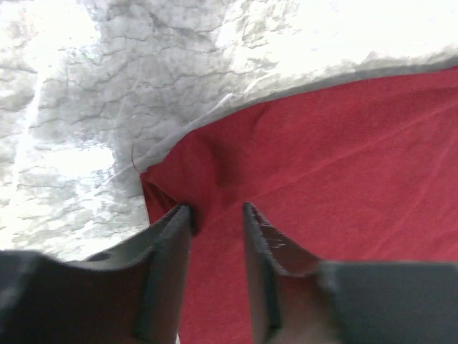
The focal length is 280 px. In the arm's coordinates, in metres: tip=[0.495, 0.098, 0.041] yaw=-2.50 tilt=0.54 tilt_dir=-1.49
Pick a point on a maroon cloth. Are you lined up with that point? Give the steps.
Maroon cloth: at (348, 165)
Where the gripper would land: (210, 194)
Offset right in the image ≈ 0.102 m
Offset up in the image ≈ 0.003 m
Image right, in the arm's axes = (cos(yaw), sin(yaw)) = (cos(-2.50), sin(-2.50)) = (-0.801, -0.598)
Image up, in the arm's axes = (-sin(yaw), cos(yaw)) = (0.598, -0.801)
Move = offset right · image right + offset up · image up = 0.102 · (-0.801, -0.598) + 0.003 · (0.598, -0.801) = (-0.080, -0.063) m
New position = tip + move = (0.495, 0.098) + (-0.080, -0.063) = (0.415, 0.035) m
Distance to move = √((-0.080)² + (-0.063)²) = 0.102 m
Lined up (within 0.02 m)? 0.102 ≥ 0.02, so no
